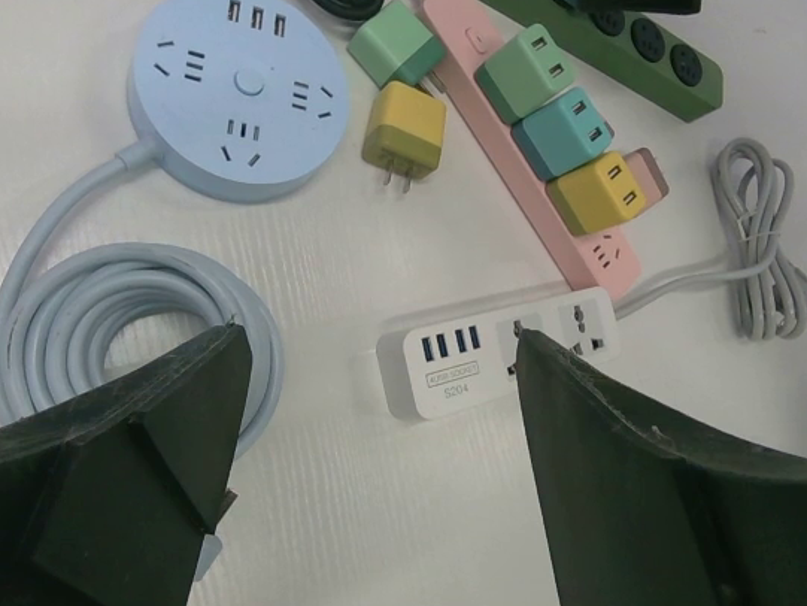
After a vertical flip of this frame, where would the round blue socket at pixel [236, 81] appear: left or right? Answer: Left.
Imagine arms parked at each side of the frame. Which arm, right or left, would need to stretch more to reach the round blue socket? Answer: Right.
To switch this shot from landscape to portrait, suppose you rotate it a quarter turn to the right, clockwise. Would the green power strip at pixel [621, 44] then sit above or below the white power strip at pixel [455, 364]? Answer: Below.
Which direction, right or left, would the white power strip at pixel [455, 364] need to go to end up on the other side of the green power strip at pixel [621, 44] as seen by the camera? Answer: Right.
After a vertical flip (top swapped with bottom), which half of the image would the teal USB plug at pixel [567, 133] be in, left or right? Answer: Right.
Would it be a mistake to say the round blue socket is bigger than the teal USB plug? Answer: No.
